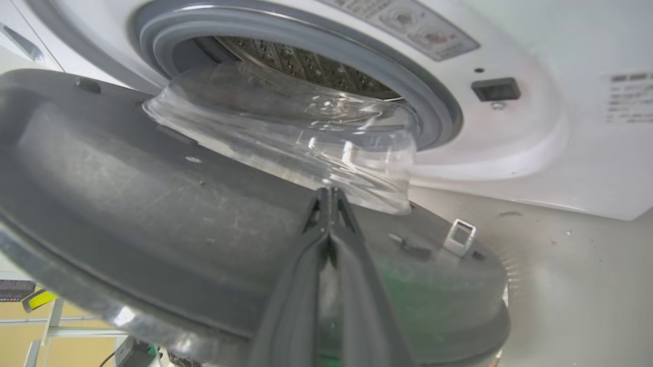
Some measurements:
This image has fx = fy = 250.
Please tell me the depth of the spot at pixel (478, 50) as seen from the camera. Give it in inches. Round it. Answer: Roughly 5 in.
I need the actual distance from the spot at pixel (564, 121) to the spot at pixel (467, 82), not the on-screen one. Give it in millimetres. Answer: Roughly 61 mm.
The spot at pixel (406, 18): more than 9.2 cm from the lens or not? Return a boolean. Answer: True
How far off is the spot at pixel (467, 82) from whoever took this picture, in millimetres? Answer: Roughly 157 mm.
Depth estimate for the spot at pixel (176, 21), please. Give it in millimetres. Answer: Roughly 165 mm.
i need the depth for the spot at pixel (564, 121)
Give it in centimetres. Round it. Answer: Roughly 15 cm.
